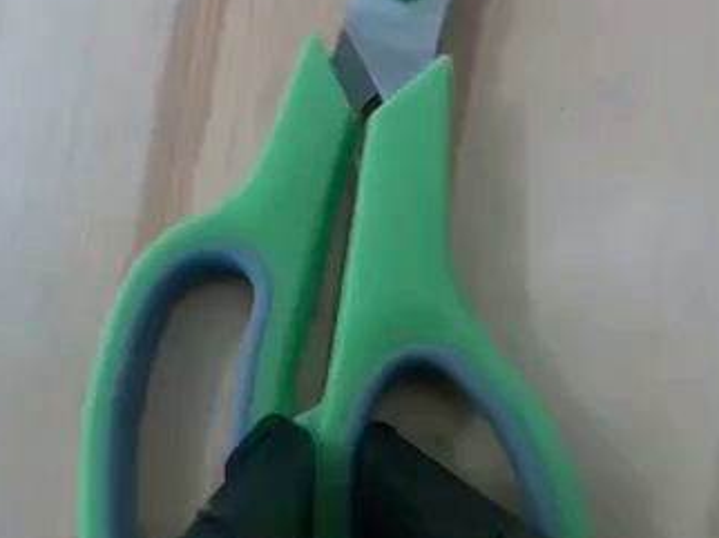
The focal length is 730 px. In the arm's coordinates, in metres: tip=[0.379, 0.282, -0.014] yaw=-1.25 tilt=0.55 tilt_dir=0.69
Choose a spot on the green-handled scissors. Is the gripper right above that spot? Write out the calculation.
Green-handled scissors: at (398, 253)
Going straight down, the gripper lands at: (346, 462)
Offset right in the picture ≈ 0.010 m
Offset up in the picture ≈ 0.026 m
Picture right, in the arm's axes = (cos(yaw), sin(yaw)) = (cos(-1.25), sin(-1.25)) = (0.315, -0.949)
Picture up, in the arm's axes = (-sin(yaw), cos(yaw)) = (0.949, 0.315)
Move = offset right · picture right + offset up · picture up = 0.010 · (0.315, -0.949) + 0.026 · (0.949, 0.315) = (0.028, -0.001) m
Goal = tip + move = (0.379, 0.282) + (0.028, -0.001) = (0.407, 0.281) m
Length of the move = √(0.028² + (-0.001)²) = 0.028 m
Lined up (within 0.02 m)? 0.028 ≥ 0.02, so no
